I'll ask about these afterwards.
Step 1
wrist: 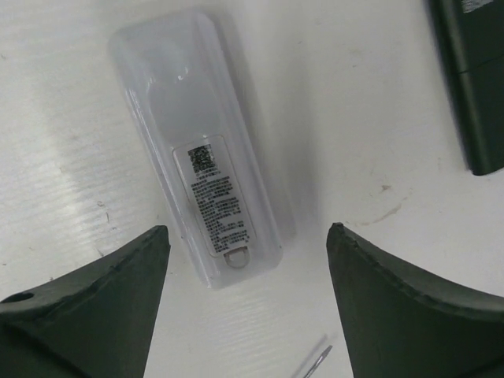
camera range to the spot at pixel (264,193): 18.4 cm
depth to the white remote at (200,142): 15.3 cm
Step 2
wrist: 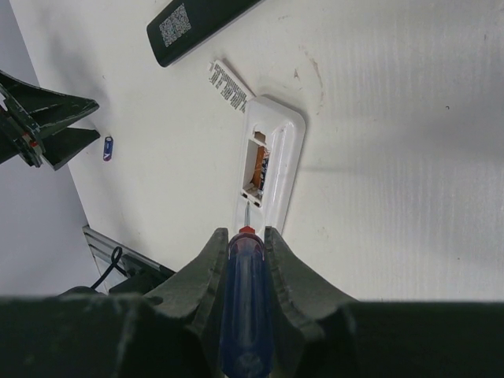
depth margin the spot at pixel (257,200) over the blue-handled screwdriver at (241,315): 17.8 cm
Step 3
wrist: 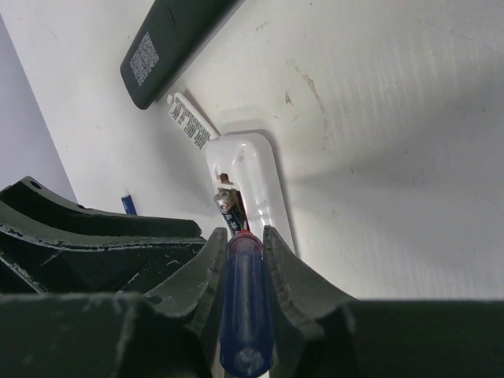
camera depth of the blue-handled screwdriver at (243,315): 9.9 cm
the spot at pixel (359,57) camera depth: 13.1 cm
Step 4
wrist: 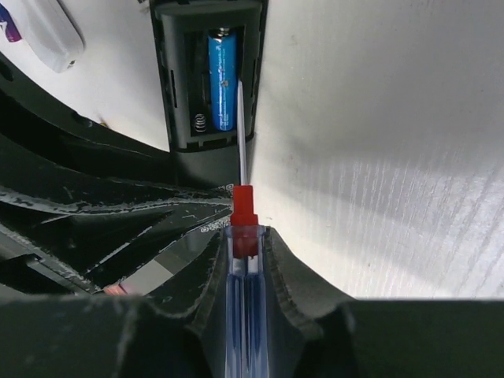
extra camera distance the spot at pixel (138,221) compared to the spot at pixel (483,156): 5.7 cm
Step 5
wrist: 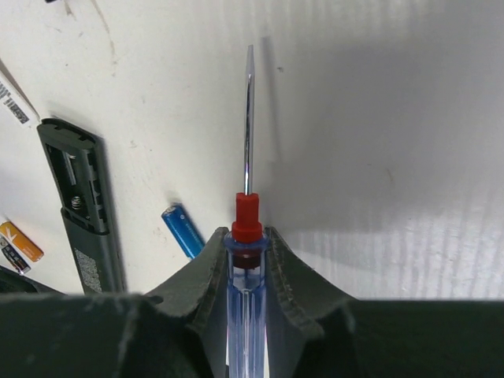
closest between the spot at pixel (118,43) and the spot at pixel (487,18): the spot at pixel (487,18)
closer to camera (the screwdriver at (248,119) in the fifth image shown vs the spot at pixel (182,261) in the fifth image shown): the screwdriver at (248,119) in the fifth image shown
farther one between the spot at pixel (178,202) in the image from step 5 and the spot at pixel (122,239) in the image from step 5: the spot at pixel (122,239) in the image from step 5
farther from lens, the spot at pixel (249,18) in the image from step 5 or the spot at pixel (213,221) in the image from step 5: the spot at pixel (213,221) in the image from step 5
